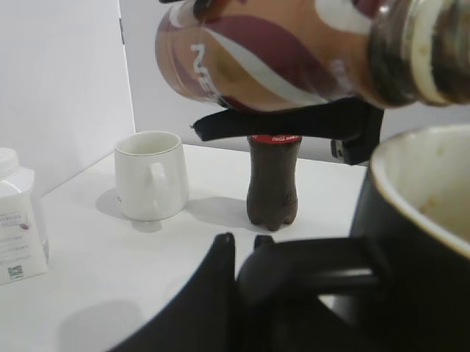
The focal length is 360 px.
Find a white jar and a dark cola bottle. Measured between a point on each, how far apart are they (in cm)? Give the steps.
White jar: at (17, 213), depth ≈ 33.1 cm
Dark cola bottle: at (273, 180), depth ≈ 41.0 cm
Offset in the image plane ≈ 24.3 cm
Depth offset = 41.0 − 33.1 = 7.9 cm
Straight-line distance = √(offset in the image plane² + depth offset²) = √(24.3² + 7.9²) = 25.6 cm
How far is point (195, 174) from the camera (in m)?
0.569
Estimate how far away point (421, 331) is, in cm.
6.6
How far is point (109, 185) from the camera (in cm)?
53.9
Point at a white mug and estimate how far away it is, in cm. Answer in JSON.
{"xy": [150, 176], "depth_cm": 42.4}
